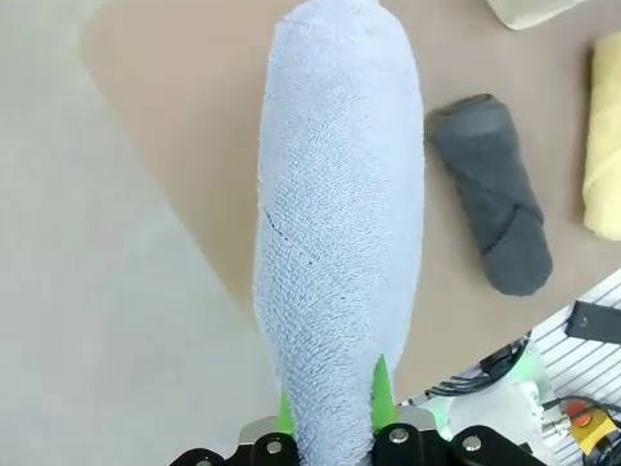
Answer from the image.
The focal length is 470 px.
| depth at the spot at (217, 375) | 1497 millimeters |
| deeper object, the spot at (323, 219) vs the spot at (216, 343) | the spot at (216, 343) |
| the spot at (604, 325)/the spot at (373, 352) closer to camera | the spot at (373, 352) |
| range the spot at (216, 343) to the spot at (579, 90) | 1290 millimeters |
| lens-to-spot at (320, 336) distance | 127 millimeters |
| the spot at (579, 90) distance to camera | 461 millimeters |
